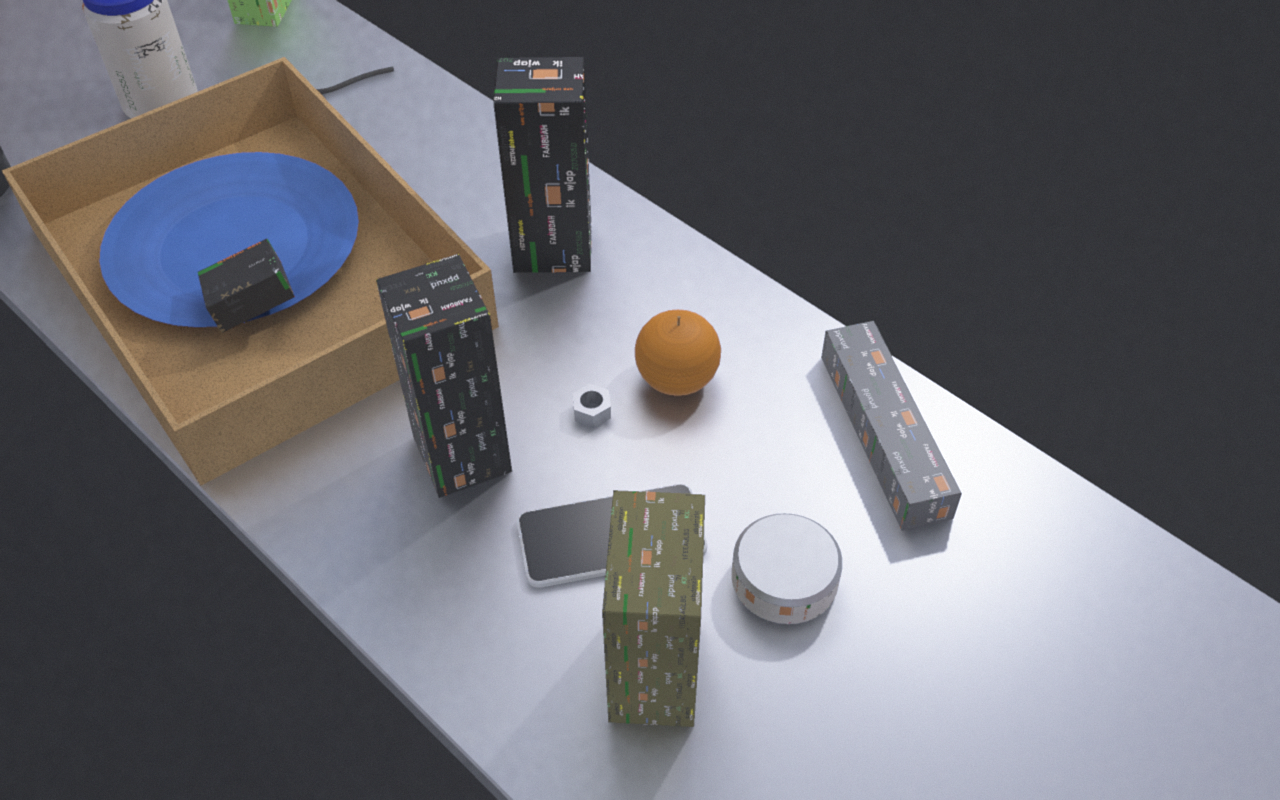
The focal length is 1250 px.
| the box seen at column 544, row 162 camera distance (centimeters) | 110.5 |
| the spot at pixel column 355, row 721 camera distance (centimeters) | 192.1 |
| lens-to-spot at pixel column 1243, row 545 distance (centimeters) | 211.5 |
